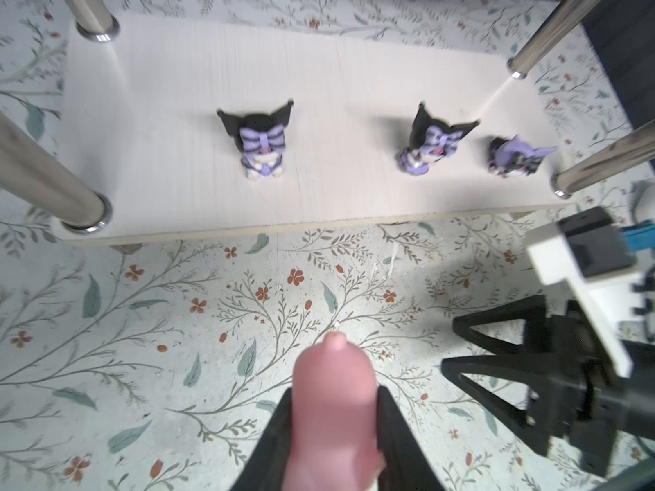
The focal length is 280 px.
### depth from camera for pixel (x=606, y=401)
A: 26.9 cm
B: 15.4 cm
B

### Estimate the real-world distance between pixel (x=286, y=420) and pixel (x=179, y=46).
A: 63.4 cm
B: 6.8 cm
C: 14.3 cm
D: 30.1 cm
D

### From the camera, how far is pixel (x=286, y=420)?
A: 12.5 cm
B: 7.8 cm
B

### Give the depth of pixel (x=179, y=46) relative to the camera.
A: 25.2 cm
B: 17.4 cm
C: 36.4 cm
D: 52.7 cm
A

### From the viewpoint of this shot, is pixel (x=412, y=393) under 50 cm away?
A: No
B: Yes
B

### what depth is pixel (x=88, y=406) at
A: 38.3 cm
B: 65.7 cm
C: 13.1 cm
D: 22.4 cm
D

